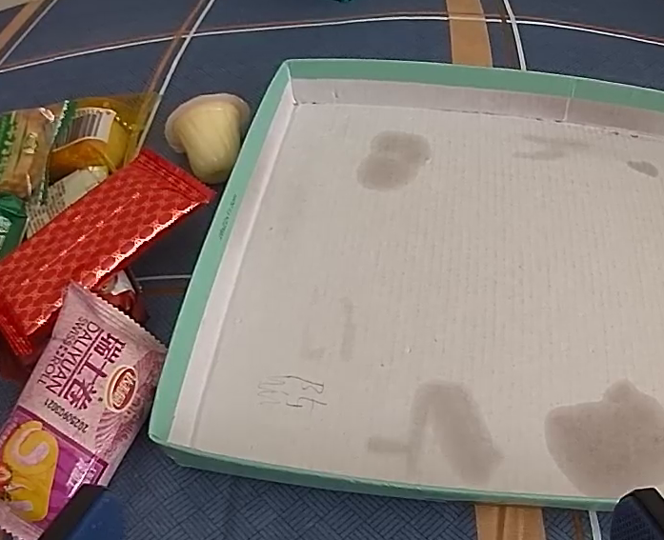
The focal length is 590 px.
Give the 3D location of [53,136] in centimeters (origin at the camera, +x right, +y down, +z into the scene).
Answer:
(-15.5, -7.6, 29.6)

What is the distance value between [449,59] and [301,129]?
0.363ft

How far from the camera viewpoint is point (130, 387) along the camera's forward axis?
8.48 inches

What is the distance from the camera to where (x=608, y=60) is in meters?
0.349

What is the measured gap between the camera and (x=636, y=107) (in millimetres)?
297

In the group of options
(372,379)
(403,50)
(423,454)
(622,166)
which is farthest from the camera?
(403,50)

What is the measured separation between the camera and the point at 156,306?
0.268 metres

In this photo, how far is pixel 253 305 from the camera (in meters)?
0.259

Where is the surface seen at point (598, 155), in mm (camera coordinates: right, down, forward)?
(146, -66, 297)

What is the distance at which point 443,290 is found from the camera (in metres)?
0.253

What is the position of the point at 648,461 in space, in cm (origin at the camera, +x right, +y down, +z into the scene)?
(12.4, 7.3, 19.6)

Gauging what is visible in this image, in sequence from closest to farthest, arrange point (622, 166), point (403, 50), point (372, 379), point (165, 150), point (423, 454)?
point (423, 454) < point (372, 379) < point (622, 166) < point (165, 150) < point (403, 50)

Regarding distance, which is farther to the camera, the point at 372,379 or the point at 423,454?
the point at 372,379

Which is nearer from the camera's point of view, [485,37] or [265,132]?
[265,132]

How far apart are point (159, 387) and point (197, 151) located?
0.139 m

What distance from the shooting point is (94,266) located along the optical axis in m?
0.243

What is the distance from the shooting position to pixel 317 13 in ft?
1.358

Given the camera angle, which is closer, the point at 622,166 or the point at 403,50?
the point at 622,166

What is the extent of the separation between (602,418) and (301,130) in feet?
0.725

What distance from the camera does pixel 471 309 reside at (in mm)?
247

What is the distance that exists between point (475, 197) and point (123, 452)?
20.1cm

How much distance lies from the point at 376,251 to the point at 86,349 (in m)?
0.135

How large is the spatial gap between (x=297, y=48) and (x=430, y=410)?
0.269 meters
